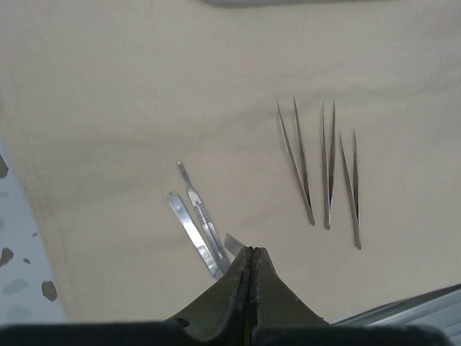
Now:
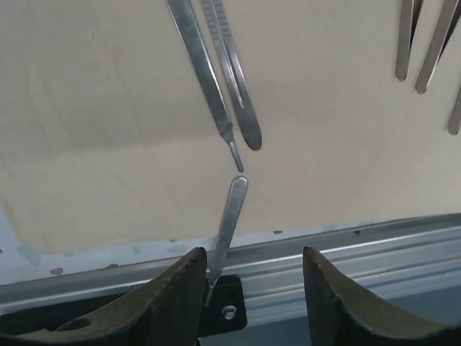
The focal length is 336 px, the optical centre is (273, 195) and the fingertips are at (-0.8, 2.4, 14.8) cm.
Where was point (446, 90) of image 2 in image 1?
[344, 224]
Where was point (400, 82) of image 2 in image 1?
[313, 226]
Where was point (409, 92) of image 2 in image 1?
[321, 230]
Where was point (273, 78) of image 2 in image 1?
[236, 236]
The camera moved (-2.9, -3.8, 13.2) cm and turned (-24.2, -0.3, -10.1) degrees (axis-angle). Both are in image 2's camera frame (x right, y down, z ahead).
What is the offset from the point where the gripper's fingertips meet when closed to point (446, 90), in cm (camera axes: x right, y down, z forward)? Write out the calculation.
In image 1: (344, 224)
Lens distortion: small
Without the rotation = (344, 224) rotated by (24.2, 0.3, 10.1) degrees = (356, 92)
Shift in x = 356 - 446 = -90 px
Pixels from centre = 356 - 273 = 83 px
Depth = (focal length * move right - pixels from centre * move ahead) / shift = (336 * (-2.9) - 83 * 13.2) / (-90) = (-974.4 - 1095.6) / (-90) = -2070 / (-90) = 23.0 cm
Right of the camera ~ 12.0 cm
Down from the camera ~ -7.2 cm
Offset = (right, down, depth) - fingertips = (12.0, -7.2, 23.0) - (-0.8, 2.4, 14.8) = (12.8, -9.6, 8.2) cm
If I closed now, would that point be between the fingertips? no
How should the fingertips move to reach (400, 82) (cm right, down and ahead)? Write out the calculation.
In image 1: (313, 226)
Lens distortion: small
Without the rotation = (313, 226) rotated by (24.2, 0.3, 10.1) degrees = (323, 88)
Shift in x = 323 - 400 = -77 px
Pixels from centre = 323 - 273 = 50 px
Depth = (focal length * move right - pixels from centre * move ahead) / shift = (336 * (-2.9) - 50 * 13.2) / (-77) = (-974.4 - 660) / (-77) = -1634.4 / (-77) = 21.2 cm
Right of the camera = (x - centre x) * depth / focal length = (400 - 273) * 21.2 / 336 = 8.0 cm
Down from the camera = (y - centre y) * depth / focal length = (82 - 195) * 21.2 / 336 = -7.1 cm
Offset = (right, down, depth) - fingertips = (8.0, -7.1, 21.2) - (-0.8, 2.4, 14.8) = (8.8, -9.5, 6.4) cm
If I closed now, would that point be between the fingertips? no
